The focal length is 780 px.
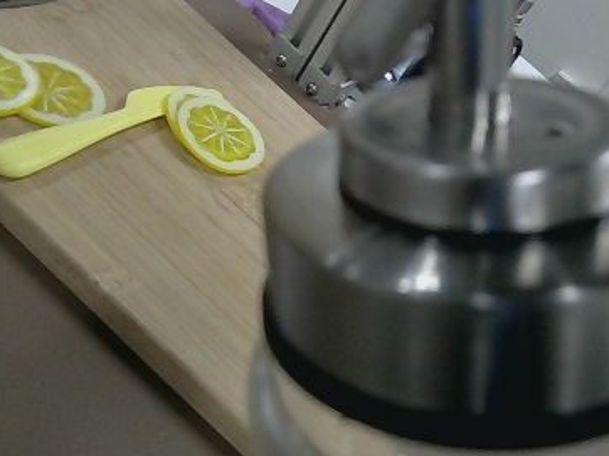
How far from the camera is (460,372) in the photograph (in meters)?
0.226

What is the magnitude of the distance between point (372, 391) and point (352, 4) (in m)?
0.383

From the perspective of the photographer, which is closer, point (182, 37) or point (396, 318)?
point (396, 318)

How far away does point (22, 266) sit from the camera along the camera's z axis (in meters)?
0.386

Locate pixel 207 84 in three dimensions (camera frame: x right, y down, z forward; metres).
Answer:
(-0.064, -0.095, 0.527)

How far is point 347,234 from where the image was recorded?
9.44 inches

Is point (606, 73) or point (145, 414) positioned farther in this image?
point (606, 73)

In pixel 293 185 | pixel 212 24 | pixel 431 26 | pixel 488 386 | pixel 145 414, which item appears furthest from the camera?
pixel 212 24

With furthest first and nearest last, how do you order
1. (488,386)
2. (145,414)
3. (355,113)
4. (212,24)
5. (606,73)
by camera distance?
(606,73) > (212,24) > (145,414) > (355,113) > (488,386)

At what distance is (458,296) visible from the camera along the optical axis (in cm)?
22.0

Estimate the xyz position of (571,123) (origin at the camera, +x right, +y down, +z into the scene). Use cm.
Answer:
(9.3, -3.6, 26.3)

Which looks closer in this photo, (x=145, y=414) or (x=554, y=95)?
(x=554, y=95)

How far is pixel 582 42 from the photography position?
7.549 ft

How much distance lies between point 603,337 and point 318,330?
0.314ft

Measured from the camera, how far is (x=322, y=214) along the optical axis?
257 mm

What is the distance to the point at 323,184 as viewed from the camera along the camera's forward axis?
27.7 cm

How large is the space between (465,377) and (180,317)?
19.3 cm

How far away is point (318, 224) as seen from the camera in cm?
25.2

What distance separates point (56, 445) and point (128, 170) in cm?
15.8

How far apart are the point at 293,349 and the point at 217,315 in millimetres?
148

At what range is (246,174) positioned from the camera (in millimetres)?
483

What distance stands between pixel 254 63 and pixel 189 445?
1.047 feet

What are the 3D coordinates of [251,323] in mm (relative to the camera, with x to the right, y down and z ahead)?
(-27, 49, 404)
